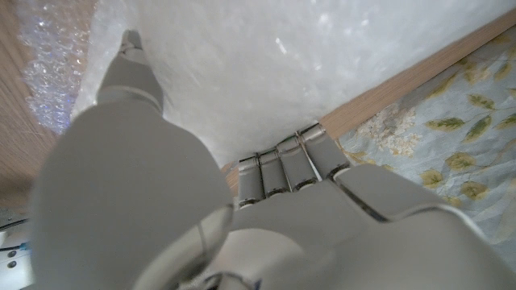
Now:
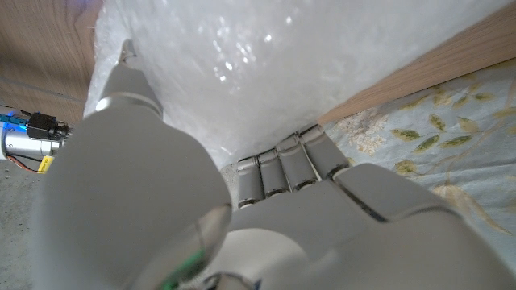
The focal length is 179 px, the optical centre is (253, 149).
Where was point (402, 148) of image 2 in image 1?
[447, 140]
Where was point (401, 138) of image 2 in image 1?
[440, 129]
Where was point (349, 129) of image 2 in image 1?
[373, 133]
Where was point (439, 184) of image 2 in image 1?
[514, 174]
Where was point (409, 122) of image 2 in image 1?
[444, 109]
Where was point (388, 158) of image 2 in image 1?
[432, 155]
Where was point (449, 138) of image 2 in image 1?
[506, 115]
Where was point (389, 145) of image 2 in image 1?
[428, 140]
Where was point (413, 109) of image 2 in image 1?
[443, 94]
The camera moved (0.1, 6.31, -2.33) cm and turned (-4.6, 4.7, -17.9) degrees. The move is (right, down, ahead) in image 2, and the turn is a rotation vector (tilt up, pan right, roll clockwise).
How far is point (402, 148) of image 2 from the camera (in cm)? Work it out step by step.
In image 1: (447, 140)
Lens distortion: small
Corrected for the turn = (447, 140) rotated by (4.6, -4.7, 17.9) degrees = (413, 180)
Parallax in y = 180 - 148 = 32 px
Pixels from centre = 180 - 149 = 31 px
Depth = (focal length * move down - pixels from centre * move ahead) / parallax = (179 * 6.31 - 31 * (-2.33)) / 32 = (1129.49 - (-72.23)) / 32 = 1201.72 / 32 = 37.6 cm
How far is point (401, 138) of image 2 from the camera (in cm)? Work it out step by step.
In image 1: (440, 129)
Lens distortion: small
Corrected for the turn = (440, 129) rotated by (4.6, -4.7, 17.9) degrees = (411, 169)
Parallax in y = 169 - 138 = 31 px
Pixels from centre = 169 - 149 = 20 px
Depth = (focal length * move down - pixels from centre * move ahead) / parallax = (179 * 6.31 - 20 * (-2.33)) / 31 = (1129.49 - (-46.6)) / 31 = 1176.09 / 31 = 37.9 cm
